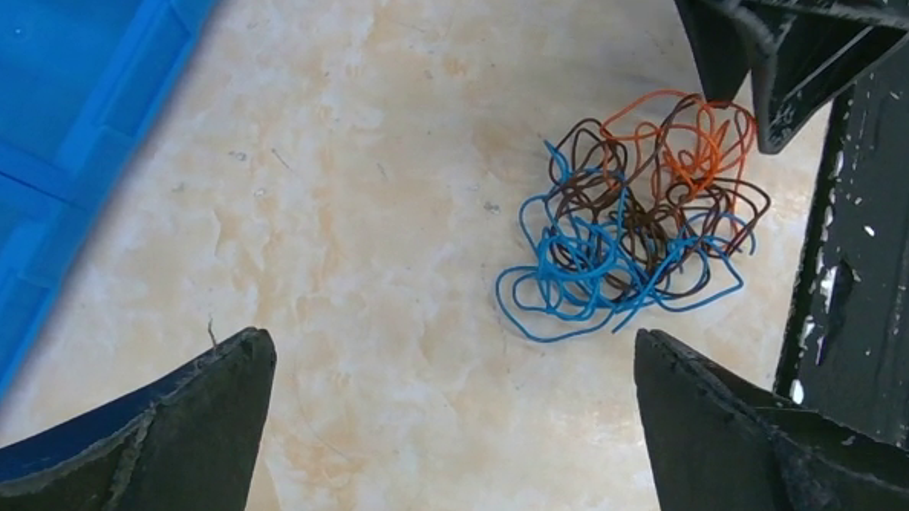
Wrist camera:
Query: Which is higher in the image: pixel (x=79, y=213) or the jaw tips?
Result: pixel (x=79, y=213)
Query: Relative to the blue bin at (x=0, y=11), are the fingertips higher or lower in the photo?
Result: lower
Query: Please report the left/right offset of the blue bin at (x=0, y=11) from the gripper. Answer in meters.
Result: 0.270 meters left
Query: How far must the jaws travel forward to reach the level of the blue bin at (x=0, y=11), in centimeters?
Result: 28.4 centimeters
